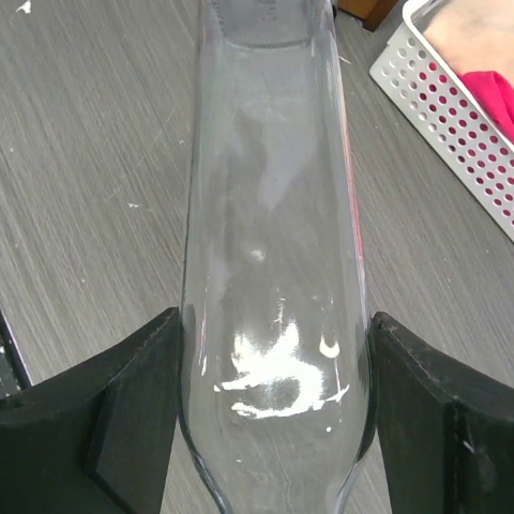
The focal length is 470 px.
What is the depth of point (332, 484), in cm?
11.8
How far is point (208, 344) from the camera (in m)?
0.13
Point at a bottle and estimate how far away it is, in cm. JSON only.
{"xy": [275, 382], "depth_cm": 12.3}
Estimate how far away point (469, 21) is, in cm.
44.7
